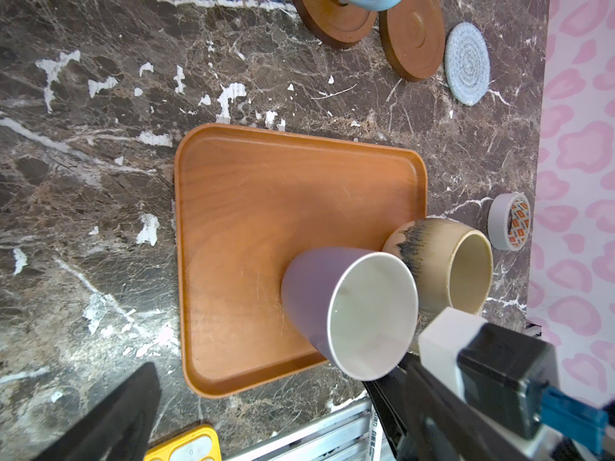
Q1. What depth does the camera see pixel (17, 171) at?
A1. Approximately 0.149 metres

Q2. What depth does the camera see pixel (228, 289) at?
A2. Approximately 0.229 metres

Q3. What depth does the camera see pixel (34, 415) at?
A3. Approximately 0.161 metres

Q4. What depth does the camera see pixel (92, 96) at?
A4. Approximately 0.169 metres

